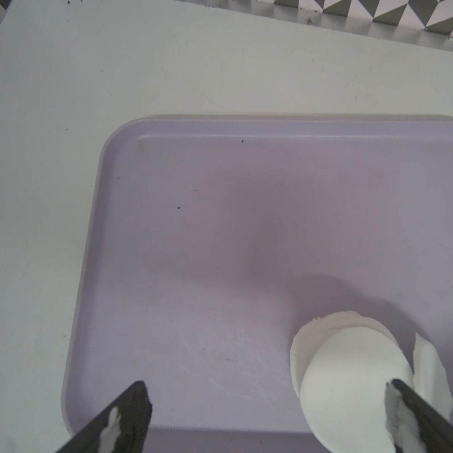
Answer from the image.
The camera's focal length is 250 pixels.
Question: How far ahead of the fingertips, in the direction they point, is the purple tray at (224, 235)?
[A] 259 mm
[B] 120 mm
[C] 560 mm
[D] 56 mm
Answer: B

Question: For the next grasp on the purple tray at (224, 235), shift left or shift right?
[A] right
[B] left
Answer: B

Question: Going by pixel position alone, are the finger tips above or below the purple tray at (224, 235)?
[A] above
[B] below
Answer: B

